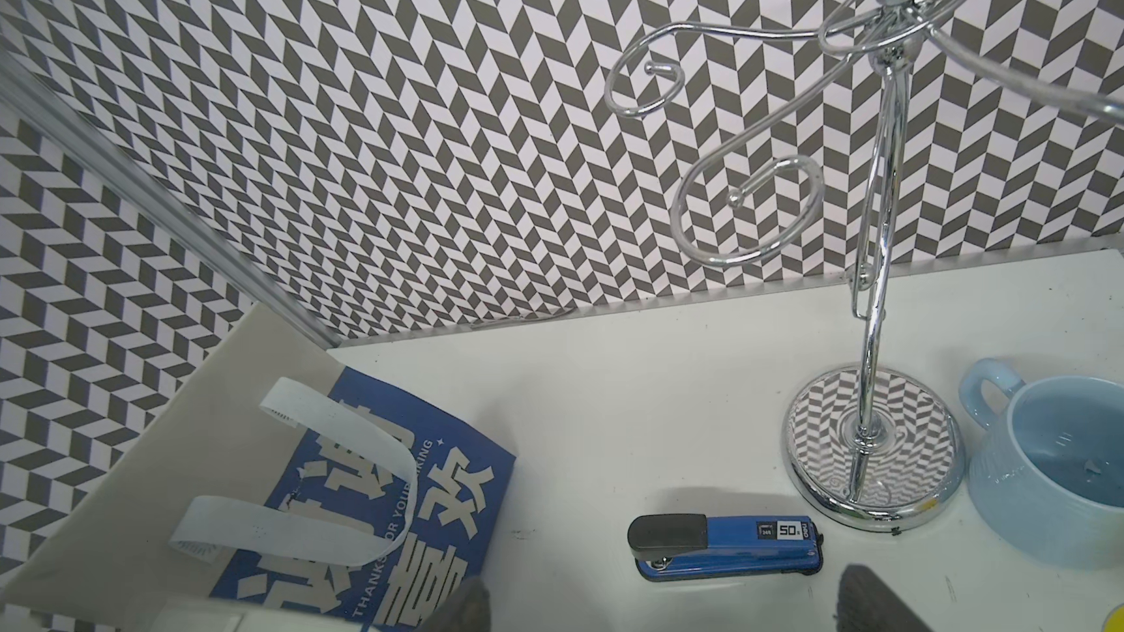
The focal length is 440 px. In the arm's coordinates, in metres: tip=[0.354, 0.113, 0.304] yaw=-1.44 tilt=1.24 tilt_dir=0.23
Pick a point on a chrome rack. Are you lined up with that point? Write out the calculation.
Chrome rack: at (873, 449)
Where the gripper would land if lowered straight down: below the picture
Gap right in the picture ~ 0.134 m
Gap up in the picture ~ 0.167 m
Picture right, in the arm's axes = (cos(yaw), sin(yaw)) = (cos(-1.44), sin(-1.44)) = (0.130, -0.991)
Picture up, in the arm's axes = (-sin(yaw), cos(yaw)) = (0.991, 0.130)
Move = gap right * picture right + gap up * picture up = 0.134 * (0.130, -0.991) + 0.167 * (0.991, 0.130) = (0.183, -0.111) m
Goal = tip + move = (0.354, 0.113) + (0.183, -0.111) = (0.537, 0.002) m
Length of the move = sqrt(0.183**2 + (-0.111)**2) = 0.214 m
Lined up (within 0.02 m)? 0.214 >= 0.02, so no
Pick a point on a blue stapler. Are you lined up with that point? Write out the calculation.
Blue stapler: at (724, 545)
Where the gripper would land if lowered straight down: below the picture
Gap right in the picture ~ 0.002 m
Gap up in the picture ~ 0.099 m
Picture right, in the arm's axes = (cos(yaw), sin(yaw)) = (cos(-1.44), sin(-1.44)) = (0.130, -0.991)
Picture up, in the arm's axes = (-sin(yaw), cos(yaw)) = (0.991, 0.130)
Move = gap right * picture right + gap up * picture up = 0.002 * (0.130, -0.991) + 0.099 * (0.991, 0.130) = (0.098, 0.011) m
Goal = tip + move = (0.354, 0.113) + (0.098, 0.011) = (0.452, 0.124) m
Length of the move = sqrt(0.098**2 + 0.011**2) = 0.099 m
Lined up (within 0.02 m)? 0.099 >= 0.02, so no
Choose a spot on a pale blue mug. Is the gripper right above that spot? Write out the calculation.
Pale blue mug: at (1089, 470)
Where the gripper would land if lowered straight down: below the picture
Gap right in the picture ~ 0.269 m
Gap up in the picture ~ 0.130 m
Picture right, in the arm's axes = (cos(yaw), sin(yaw)) = (cos(-1.44), sin(-1.44)) = (0.130, -0.991)
Picture up, in the arm's axes = (-sin(yaw), cos(yaw)) = (0.991, 0.130)
Move = gap right * picture right + gap up * picture up = 0.269 * (0.130, -0.991) + 0.130 * (0.991, 0.130) = (0.164, -0.250) m
Goal = tip + move = (0.354, 0.113) + (0.164, -0.250) = (0.518, -0.137) m
Length of the move = sqrt(0.164**2 + (-0.250)**2) = 0.299 m
Lined up (within 0.02 m)? 0.299 >= 0.02, so no
